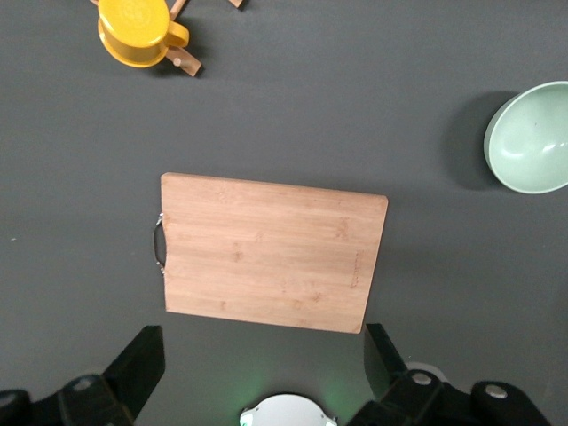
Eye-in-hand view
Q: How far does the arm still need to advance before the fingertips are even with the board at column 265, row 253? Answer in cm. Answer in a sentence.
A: That'd be 36.7 centimetres.
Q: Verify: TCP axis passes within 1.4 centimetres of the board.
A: No
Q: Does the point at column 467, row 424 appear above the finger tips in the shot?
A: No.
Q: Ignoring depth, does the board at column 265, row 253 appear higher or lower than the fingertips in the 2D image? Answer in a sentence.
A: The board at column 265, row 253 is higher in the 2D image.
